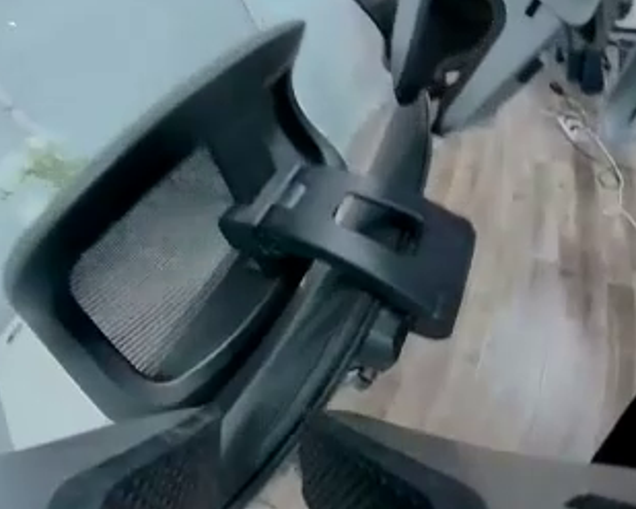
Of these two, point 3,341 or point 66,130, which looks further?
point 66,130

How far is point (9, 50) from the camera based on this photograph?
1.671 ft

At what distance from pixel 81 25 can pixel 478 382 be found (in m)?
1.65

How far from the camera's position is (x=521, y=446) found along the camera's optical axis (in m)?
0.72

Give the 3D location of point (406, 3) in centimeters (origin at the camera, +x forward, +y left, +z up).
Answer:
(17.6, -6.4, 16.5)

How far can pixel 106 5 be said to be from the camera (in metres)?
0.70

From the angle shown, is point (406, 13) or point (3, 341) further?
point (3, 341)

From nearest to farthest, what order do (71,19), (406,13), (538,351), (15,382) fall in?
(406,13) < (15,382) < (71,19) < (538,351)

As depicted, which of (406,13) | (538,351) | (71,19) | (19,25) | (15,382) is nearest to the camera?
(406,13)

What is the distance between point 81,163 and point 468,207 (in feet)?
4.92

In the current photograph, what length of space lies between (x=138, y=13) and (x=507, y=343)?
5.413 feet

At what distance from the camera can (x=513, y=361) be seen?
0.91 m

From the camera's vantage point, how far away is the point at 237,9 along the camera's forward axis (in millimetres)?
1113

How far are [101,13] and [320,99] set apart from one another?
1.18 m

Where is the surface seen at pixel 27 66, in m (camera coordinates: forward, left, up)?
(0.565, 0.781, 0.548)

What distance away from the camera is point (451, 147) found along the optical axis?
1.72 meters

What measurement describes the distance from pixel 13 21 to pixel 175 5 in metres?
0.57

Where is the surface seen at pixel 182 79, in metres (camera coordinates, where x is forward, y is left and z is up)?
(0.978, 0.472, 0.648)

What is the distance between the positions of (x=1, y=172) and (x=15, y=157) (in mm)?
52

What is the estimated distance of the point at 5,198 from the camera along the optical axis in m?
0.46

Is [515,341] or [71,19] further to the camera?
[515,341]

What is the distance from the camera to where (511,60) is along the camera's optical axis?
5.63 inches

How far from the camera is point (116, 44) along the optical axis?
2.492 ft
